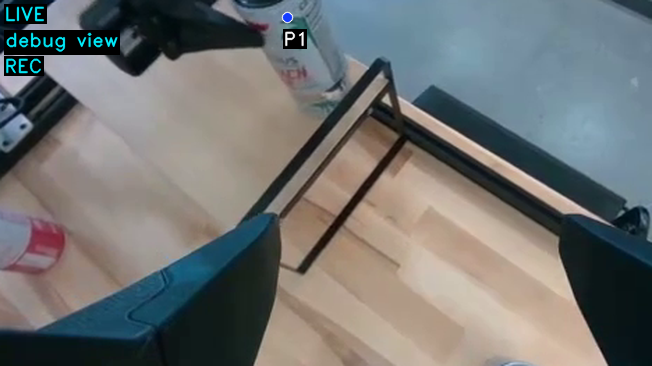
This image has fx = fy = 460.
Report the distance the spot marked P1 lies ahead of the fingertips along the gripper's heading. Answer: 23.2 centimetres.
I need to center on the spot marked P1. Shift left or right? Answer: Left.
